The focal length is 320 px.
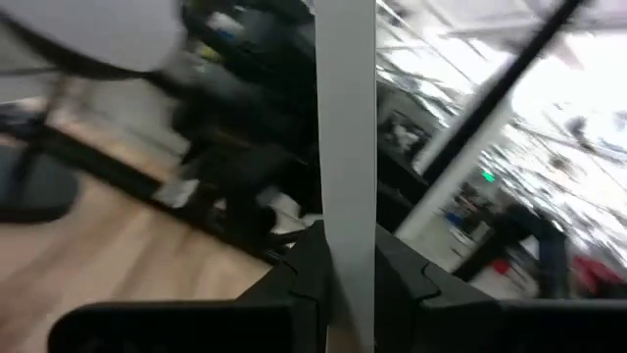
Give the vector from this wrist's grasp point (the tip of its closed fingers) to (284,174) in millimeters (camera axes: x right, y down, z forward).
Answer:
(-29, -22, 79)

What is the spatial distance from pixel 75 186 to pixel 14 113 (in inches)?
8.24

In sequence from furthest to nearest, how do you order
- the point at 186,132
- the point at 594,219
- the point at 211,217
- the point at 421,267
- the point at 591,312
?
1. the point at 594,219
2. the point at 211,217
3. the point at 186,132
4. the point at 421,267
5. the point at 591,312

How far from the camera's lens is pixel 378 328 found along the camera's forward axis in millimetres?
82

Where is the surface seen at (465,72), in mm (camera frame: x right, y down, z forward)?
(1632, -1171, 3439)

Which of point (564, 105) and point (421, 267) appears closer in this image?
point (421, 267)

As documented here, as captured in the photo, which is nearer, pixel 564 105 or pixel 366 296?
pixel 366 296

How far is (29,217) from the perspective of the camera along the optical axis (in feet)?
1.365

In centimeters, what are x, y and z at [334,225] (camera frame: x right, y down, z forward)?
(0.5, 1.2, 8.3)

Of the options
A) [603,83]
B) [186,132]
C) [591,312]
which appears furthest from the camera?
[603,83]

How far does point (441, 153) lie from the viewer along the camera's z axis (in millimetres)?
621

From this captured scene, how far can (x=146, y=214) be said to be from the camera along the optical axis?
574mm

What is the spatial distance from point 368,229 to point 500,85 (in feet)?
1.957

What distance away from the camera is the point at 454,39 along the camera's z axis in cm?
341.0

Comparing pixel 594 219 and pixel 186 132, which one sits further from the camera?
pixel 594 219

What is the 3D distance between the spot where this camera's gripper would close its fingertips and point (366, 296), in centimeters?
2.7

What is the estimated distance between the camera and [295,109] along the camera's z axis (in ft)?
0.744

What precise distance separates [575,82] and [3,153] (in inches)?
153.83

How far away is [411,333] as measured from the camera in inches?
2.44

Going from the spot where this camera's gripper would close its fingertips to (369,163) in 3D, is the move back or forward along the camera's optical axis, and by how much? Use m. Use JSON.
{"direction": "back", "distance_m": 0.029}

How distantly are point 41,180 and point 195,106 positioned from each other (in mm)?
378

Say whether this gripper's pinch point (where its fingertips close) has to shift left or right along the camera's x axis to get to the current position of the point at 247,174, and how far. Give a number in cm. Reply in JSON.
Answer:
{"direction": "left", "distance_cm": 4.6}

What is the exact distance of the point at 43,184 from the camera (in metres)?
0.455

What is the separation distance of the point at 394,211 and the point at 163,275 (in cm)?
41.6

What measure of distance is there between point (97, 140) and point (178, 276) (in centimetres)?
36.5

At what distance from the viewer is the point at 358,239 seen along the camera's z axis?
0.083m

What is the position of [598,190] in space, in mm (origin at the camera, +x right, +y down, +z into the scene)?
(3033, 121, 3375)
